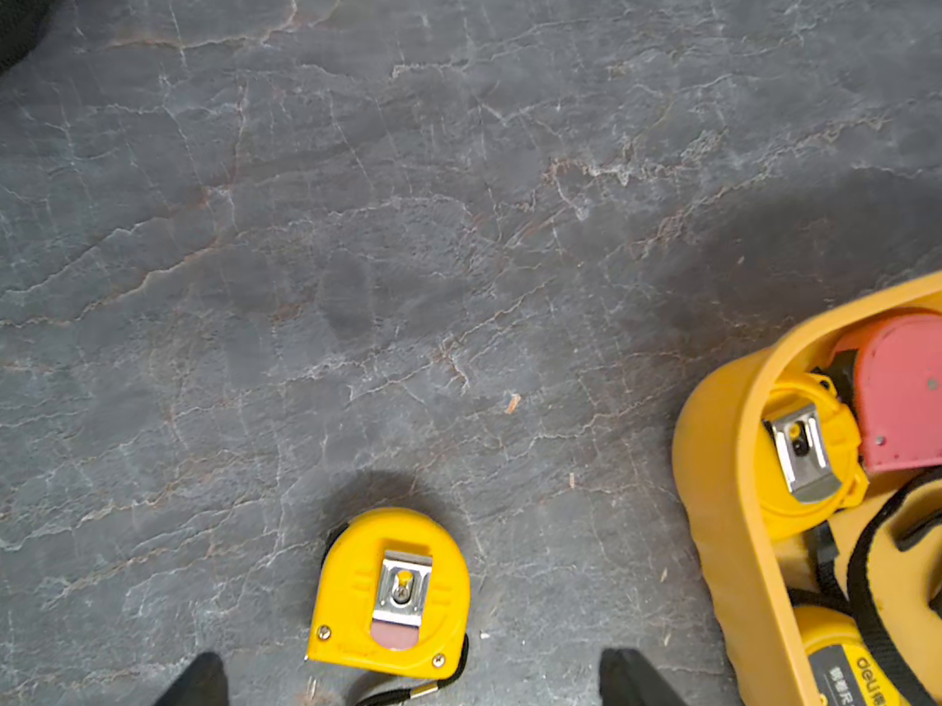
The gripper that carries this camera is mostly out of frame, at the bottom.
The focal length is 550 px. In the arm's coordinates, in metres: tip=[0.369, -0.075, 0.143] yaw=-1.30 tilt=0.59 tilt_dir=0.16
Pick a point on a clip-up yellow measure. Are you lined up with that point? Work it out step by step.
Clip-up yellow measure: at (392, 605)
Where the gripper would land: (383, 560)
Gap right in the image: about 0.003 m
Gap up in the image: about -0.014 m
Image right, in the arm's axes = (cos(yaw), sin(yaw)) = (cos(-1.30), sin(-1.30)) = (0.267, -0.964)
Image up, in the arm's axes = (-sin(yaw), cos(yaw)) = (0.964, 0.267)
Move = gap right * image right + gap up * image up = 0.003 * (0.267, -0.964) + (-0.014) * (0.964, 0.267) = (-0.013, -0.007) m
Goal = tip + move = (0.369, -0.075) + (-0.013, -0.007) = (0.356, -0.082) m
Distance to move = sqrt((-0.013)^2 + (-0.007)^2) = 0.015 m
Lined up (within 0.02 m)? 0.015 < 0.02, so yes
